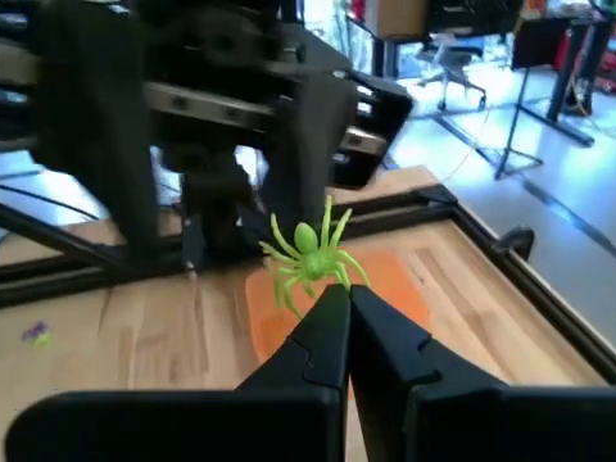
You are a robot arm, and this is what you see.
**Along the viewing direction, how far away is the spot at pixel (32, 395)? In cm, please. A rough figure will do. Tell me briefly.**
Roughly 45 centimeters.

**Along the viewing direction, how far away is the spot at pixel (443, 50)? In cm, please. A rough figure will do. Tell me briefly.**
Estimated at 324 centimeters.

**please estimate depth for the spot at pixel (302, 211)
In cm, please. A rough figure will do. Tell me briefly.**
Estimated at 13 centimeters.

